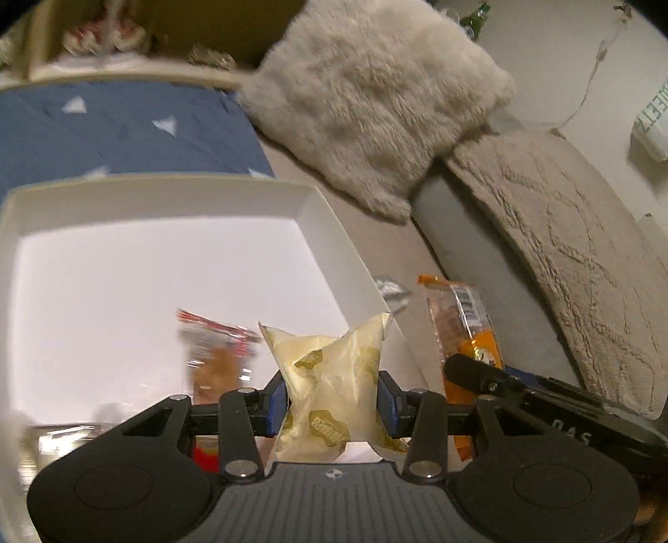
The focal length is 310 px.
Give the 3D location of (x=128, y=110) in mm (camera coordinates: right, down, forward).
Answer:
(-279, -265, 294)

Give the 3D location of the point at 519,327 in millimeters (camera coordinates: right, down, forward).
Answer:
(286, 34, 417)

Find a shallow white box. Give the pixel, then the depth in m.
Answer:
[175, 196], 0.255 m

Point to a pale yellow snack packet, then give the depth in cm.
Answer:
[330,376], 13.8 cm

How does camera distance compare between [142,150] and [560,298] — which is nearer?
[142,150]

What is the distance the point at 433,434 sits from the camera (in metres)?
0.075

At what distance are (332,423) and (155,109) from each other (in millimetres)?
453

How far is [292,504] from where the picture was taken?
5.0cm

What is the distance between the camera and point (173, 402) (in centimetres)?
8.8

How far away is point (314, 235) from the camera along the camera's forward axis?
0.340 meters

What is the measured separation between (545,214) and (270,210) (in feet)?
1.301

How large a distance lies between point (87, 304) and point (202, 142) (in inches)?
10.14

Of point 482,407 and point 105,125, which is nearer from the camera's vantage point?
point 482,407

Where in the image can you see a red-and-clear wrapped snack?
[217, 355]

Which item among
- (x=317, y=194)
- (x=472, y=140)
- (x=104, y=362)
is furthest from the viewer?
(x=472, y=140)

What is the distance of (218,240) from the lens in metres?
0.287

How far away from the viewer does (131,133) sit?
0.927ft

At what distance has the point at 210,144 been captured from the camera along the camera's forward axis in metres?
0.343

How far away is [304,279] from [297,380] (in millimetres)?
190

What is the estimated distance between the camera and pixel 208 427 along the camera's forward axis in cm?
8.9
